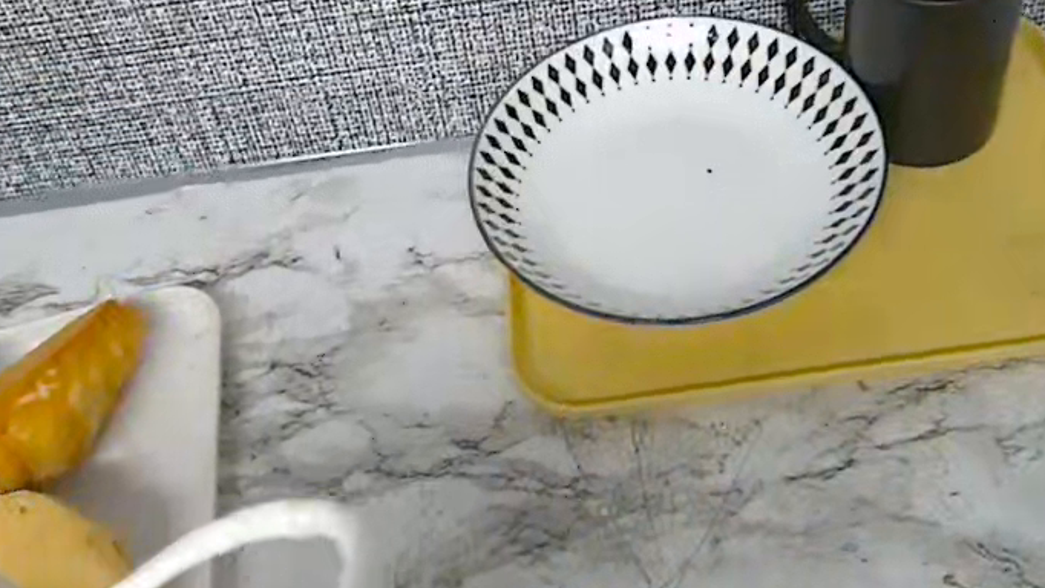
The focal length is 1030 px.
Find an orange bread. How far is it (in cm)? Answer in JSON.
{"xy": [29, 424], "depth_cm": 46.5}
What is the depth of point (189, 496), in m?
0.49
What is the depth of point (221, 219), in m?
0.62
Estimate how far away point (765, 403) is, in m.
0.47
